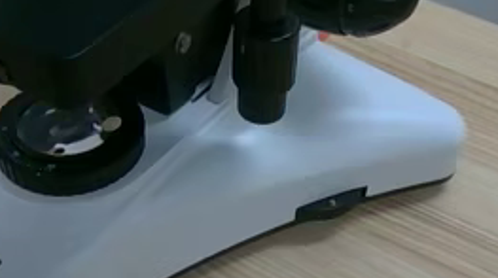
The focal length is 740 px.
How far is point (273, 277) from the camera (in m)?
0.381
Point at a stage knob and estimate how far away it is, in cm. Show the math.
Pixel: (266, 59)
Edge pixels: (234, 45), (296, 51)
Size in pixels = sqrt((296 - 234)^2 + (51 - 45)^2) = 62 px
Actual size: about 2.5 cm
Distance = focal length * actual size / size in pixels = 740 * 2.5 / 62 = 29.8 cm
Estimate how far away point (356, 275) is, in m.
0.386
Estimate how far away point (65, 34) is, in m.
0.198
